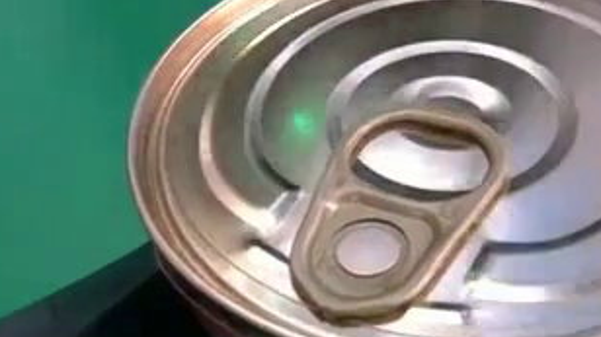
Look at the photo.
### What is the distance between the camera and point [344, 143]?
0.085m

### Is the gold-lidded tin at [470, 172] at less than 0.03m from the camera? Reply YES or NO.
NO

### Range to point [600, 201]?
0.073m

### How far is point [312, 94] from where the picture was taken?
0.094m

